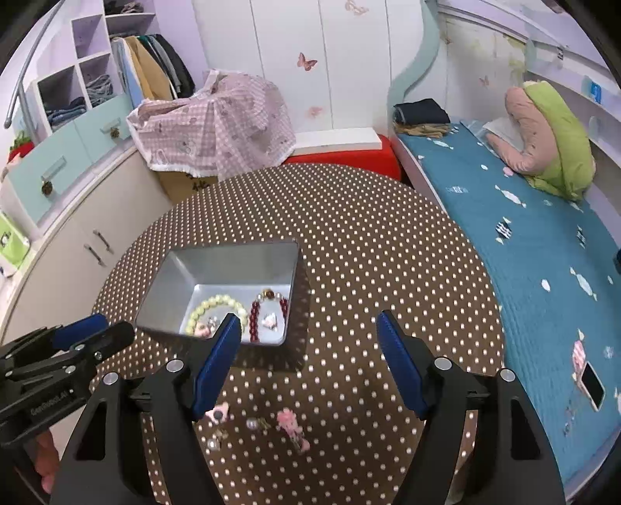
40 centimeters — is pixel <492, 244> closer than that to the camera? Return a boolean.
False

